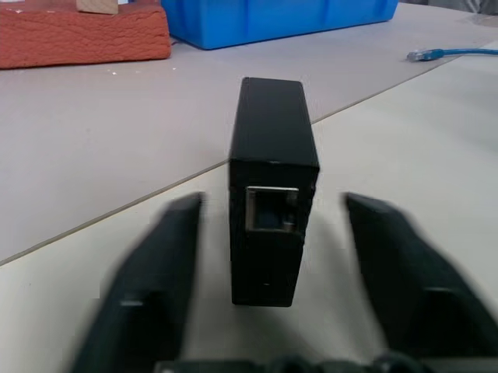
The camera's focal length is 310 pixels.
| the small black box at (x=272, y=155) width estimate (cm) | 2.0 |
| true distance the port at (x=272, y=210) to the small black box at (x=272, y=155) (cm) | 1.6 |
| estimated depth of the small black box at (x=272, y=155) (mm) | 71 |
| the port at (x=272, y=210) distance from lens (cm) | 7.9 |
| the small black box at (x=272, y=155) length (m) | 0.075 |
